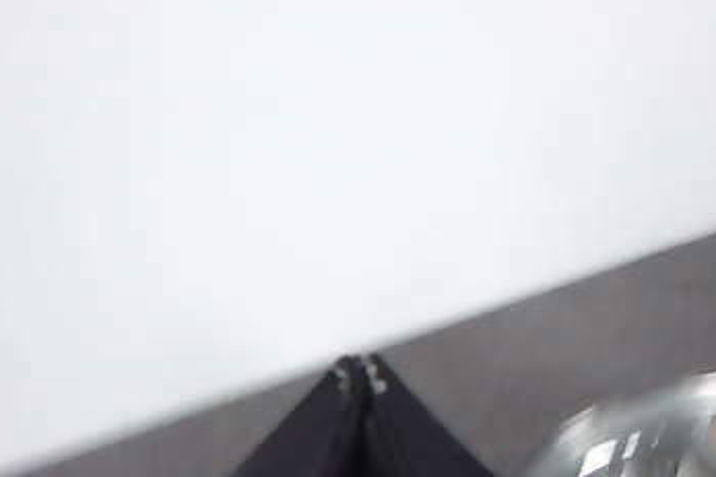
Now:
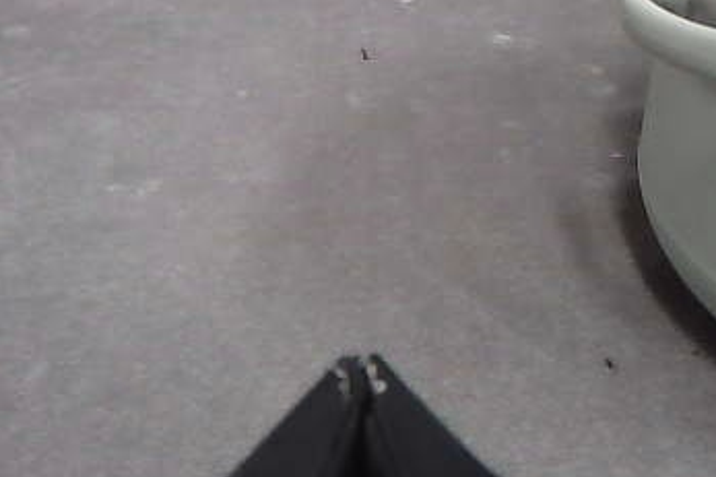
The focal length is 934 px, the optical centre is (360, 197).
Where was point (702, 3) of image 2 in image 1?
out of view
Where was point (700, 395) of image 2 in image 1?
out of view
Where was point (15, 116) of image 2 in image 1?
out of view
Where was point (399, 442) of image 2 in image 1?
on the gripper
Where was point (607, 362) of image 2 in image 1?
out of view
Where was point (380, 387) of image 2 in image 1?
on the gripper
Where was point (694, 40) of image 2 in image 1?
out of view
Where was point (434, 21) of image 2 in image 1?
out of view
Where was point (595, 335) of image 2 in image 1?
out of view
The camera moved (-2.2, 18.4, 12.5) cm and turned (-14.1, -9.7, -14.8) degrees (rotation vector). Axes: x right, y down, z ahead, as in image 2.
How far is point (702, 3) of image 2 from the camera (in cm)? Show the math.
Same point in image 1: out of view, so can't triangulate
Depth by eye ~ 25.4 cm
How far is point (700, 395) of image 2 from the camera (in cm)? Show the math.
Same point in image 1: out of view, so can't triangulate
Depth by eye ~ 28.4 cm
